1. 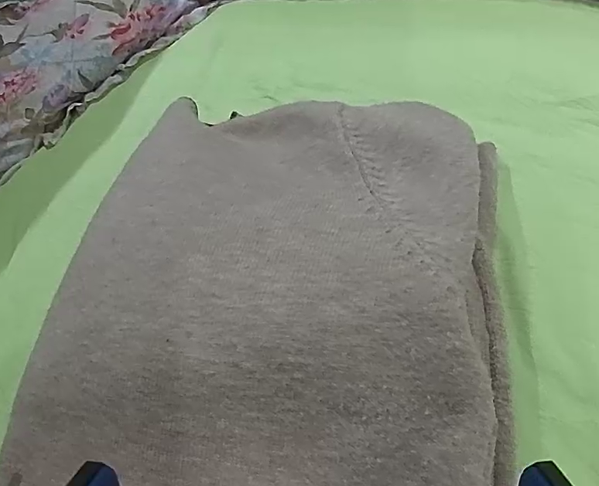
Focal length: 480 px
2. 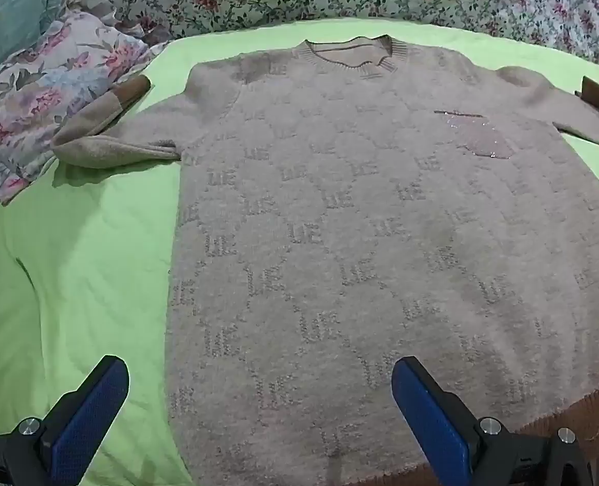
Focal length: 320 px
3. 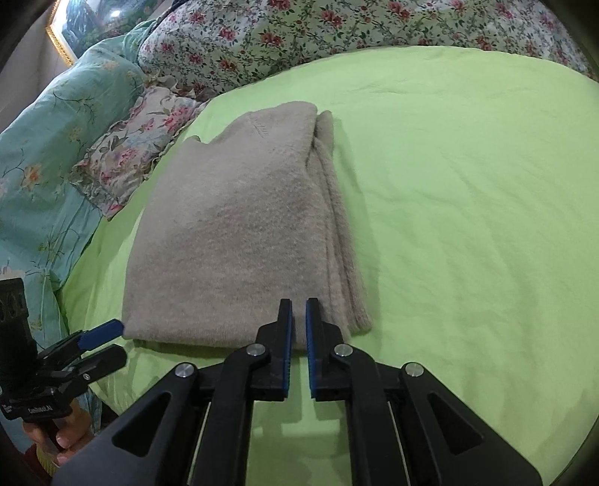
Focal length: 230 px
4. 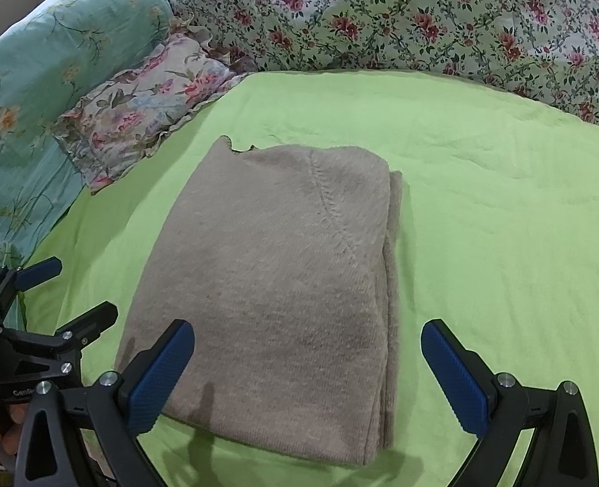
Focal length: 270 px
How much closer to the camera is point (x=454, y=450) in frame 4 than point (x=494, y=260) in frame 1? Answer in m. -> 0.107
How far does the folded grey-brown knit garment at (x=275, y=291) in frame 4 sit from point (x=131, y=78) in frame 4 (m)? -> 0.592
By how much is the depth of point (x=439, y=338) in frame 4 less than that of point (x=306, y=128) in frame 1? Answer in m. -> 0.186
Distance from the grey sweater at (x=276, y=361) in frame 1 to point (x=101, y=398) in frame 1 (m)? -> 0.078
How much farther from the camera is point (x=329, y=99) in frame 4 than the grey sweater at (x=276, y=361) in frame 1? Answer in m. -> 0.221
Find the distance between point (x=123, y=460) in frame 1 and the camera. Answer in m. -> 0.163
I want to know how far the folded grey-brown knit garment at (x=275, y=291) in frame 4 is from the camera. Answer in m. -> 0.177
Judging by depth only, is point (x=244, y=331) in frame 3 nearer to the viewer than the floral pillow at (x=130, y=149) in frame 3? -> Yes
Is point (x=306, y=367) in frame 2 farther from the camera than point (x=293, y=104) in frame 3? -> No
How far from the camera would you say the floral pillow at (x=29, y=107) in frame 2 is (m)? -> 0.322
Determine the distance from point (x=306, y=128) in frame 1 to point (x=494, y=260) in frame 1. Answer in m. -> 0.131
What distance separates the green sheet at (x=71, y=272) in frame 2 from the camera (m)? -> 0.239
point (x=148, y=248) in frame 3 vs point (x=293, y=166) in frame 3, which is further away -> point (x=148, y=248) in frame 3
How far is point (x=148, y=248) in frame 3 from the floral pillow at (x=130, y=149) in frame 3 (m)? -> 0.477
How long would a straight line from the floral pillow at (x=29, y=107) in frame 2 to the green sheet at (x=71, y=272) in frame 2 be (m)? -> 0.324
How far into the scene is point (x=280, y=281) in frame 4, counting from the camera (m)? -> 0.180
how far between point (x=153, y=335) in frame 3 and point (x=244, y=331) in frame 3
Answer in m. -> 0.090
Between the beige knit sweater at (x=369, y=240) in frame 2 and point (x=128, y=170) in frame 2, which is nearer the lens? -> beige knit sweater at (x=369, y=240) in frame 2
